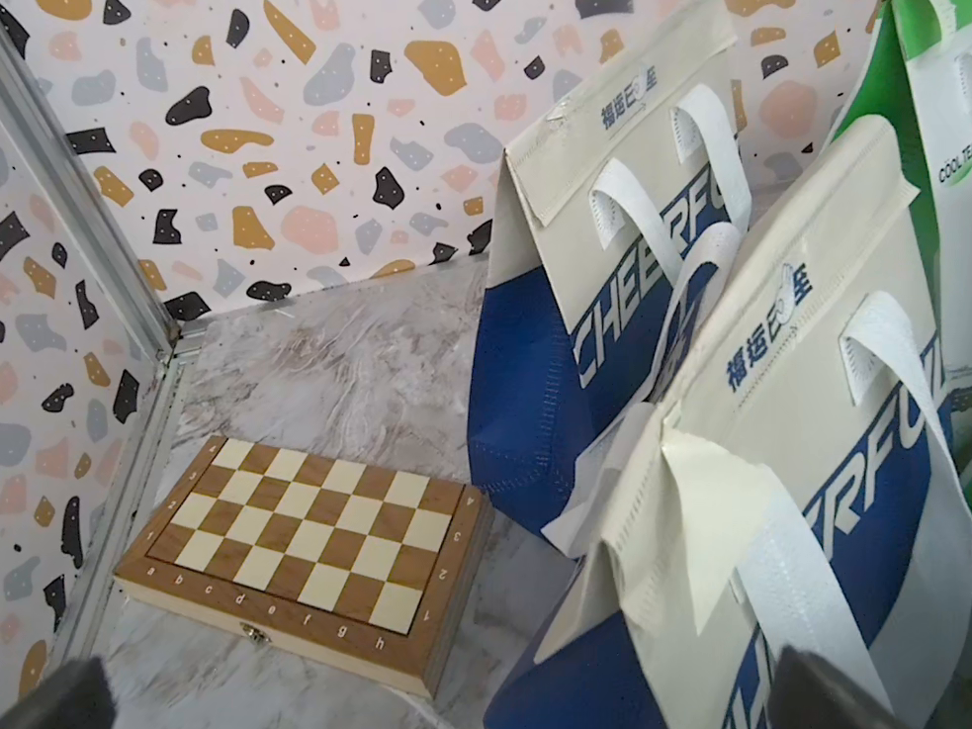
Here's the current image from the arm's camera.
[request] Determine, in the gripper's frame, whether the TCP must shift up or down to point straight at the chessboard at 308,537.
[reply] down
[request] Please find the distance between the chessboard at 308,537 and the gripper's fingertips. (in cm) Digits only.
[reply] 37.0
